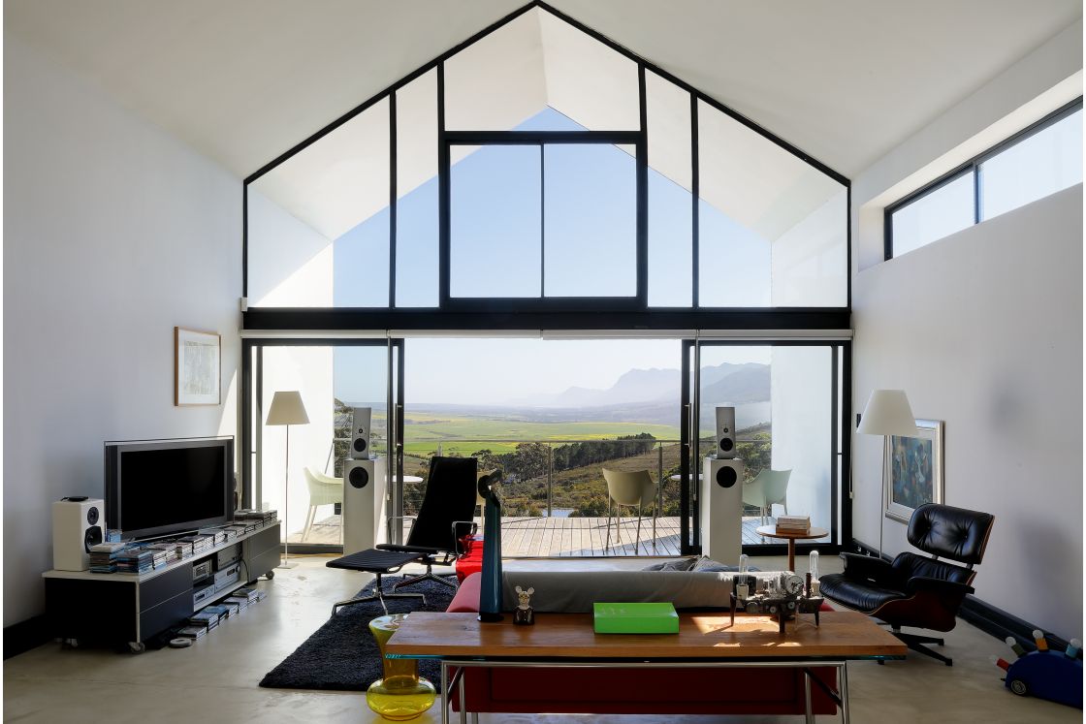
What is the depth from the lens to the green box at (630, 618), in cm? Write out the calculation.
Edge pixels: (592, 618), (679, 618)
Actual size across the view ≈ 32.6 cm
Size in the image = 679 - 592 = 87 px
Focal length ≈ 790 px
Distance = focal length · actual size / size in the image = 790 · 32.6 / 87 = 296.0 cm
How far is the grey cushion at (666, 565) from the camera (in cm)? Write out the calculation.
Edge pixels: (643, 569), (696, 563)
Actual size across the view ≈ 26.4 cm
Size in the image = √((696 - 643)² + (569 - 563)²) = 53 px
Distance = focal length · actual size / size in the image = 790 · 26.4 / 53 = 393.5 cm
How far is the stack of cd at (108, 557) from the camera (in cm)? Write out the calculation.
Edge pixels: (90, 549), (126, 549)
Actual size across the view ≈ 20.5 cm
Size in the image = 126 - 90 = 36 px
Distance = focal length · actual size / size in the image = 790 · 20.5 / 36 = 449.9 cm
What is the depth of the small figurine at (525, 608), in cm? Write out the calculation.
Edge pixels: (520, 586), (520, 625)
Actual size across the view ≈ 15.5 cm
Size in the image = 625 - 586 = 39 px
Distance = focal length · actual size / size in the image = 790 · 15.5 / 39 = 314.0 cm
